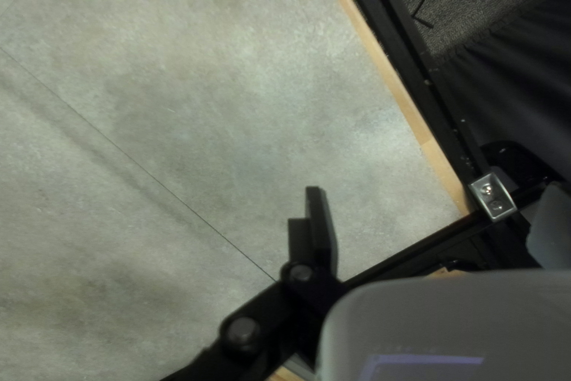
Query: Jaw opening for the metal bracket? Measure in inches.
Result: 0.8 inches
